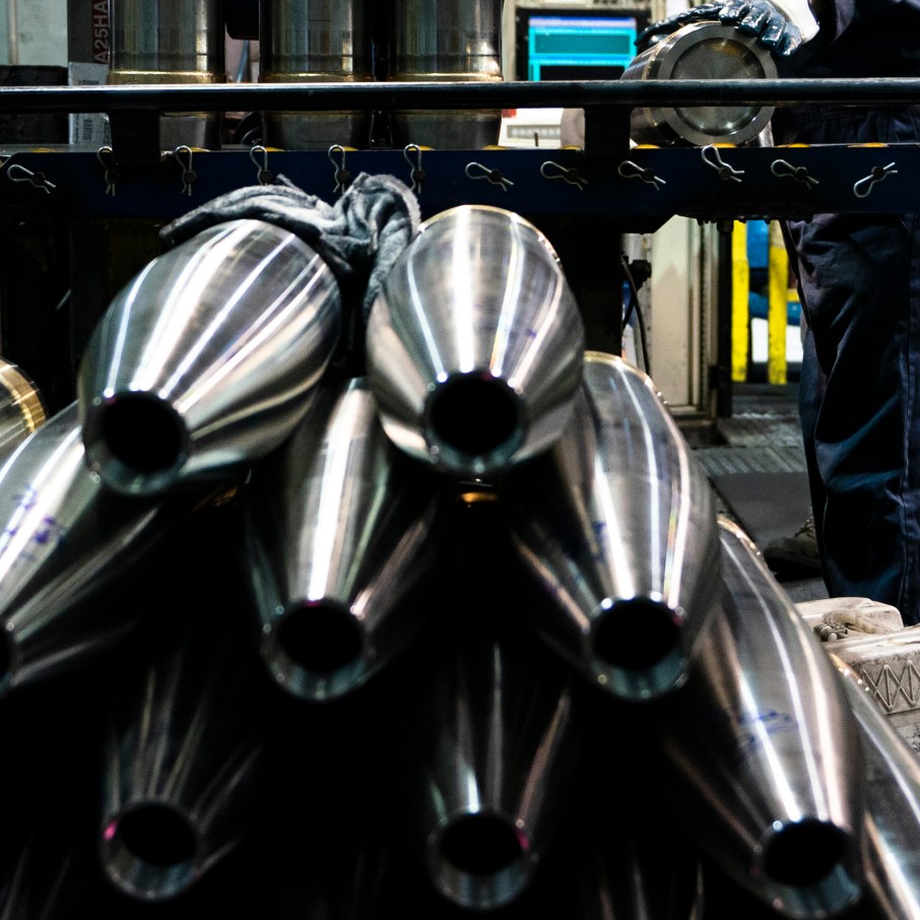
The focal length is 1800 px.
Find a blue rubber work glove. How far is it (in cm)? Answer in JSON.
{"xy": [753, 16], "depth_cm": 217.7}
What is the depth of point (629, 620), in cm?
144.4
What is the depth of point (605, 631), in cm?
144.4
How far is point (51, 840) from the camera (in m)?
1.53
